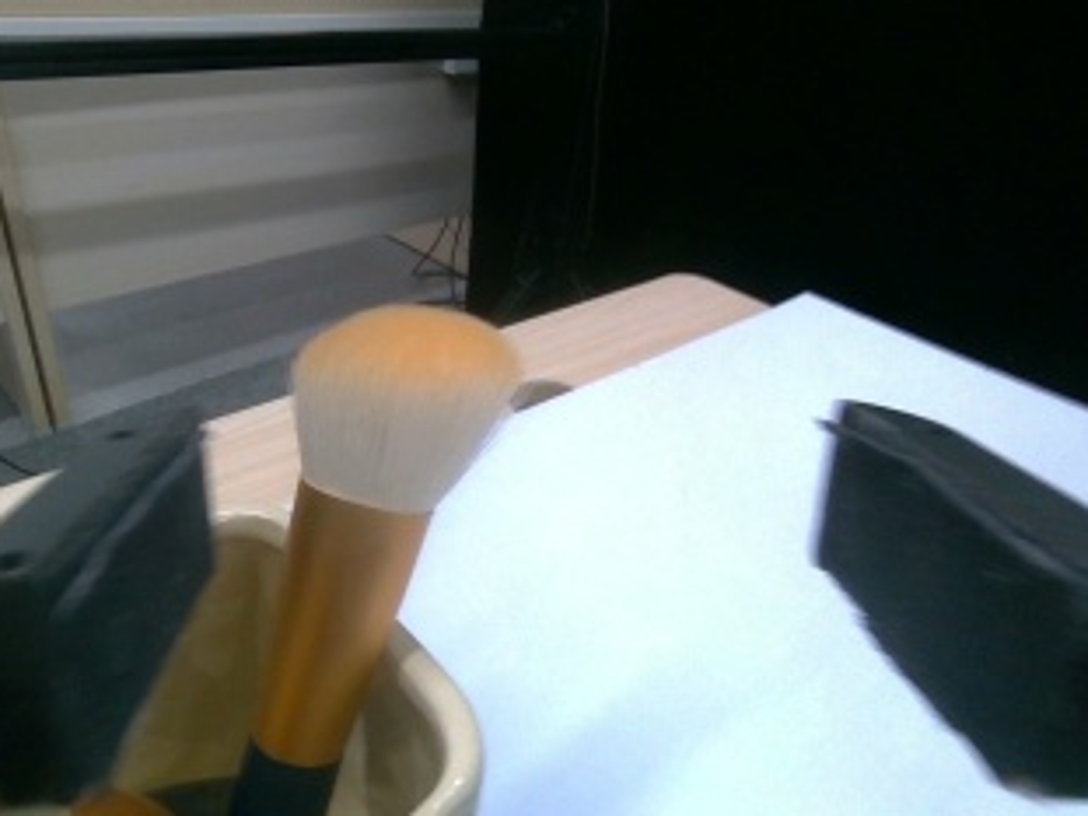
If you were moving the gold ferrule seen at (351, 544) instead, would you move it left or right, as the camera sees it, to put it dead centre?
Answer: right
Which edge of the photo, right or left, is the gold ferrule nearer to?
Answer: left
